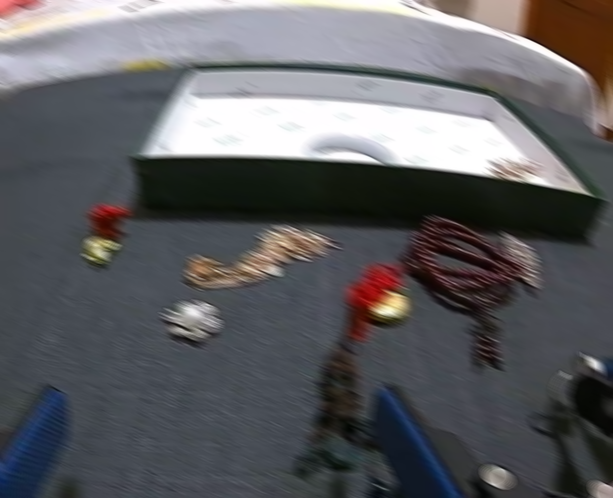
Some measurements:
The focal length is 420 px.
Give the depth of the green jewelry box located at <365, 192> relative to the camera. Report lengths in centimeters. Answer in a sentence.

Its depth is about 24.4cm.

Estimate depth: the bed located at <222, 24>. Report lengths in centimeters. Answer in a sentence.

The depth is 57.2cm.

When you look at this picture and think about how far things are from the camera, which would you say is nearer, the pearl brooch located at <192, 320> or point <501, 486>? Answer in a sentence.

Point <501, 486> is nearer the lens.

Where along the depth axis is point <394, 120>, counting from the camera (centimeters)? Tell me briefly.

Maybe 38.4cm.

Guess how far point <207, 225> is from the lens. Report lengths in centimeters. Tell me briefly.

Depth: 23.5cm.

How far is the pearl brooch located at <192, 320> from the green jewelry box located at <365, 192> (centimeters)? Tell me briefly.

About 12.6cm, straight-line.

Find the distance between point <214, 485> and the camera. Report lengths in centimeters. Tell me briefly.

Estimated at 12.5cm.

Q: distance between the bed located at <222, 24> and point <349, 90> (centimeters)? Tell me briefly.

Roughly 29.7cm in a straight line.

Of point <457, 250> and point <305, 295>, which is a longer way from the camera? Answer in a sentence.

I'd go with point <457, 250>.

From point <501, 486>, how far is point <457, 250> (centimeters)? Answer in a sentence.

My estimate is 17.7cm.

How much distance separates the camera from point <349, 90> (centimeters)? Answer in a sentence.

I'd say 40.7cm.

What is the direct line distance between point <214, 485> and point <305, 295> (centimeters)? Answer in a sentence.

It comes to 10.0cm.

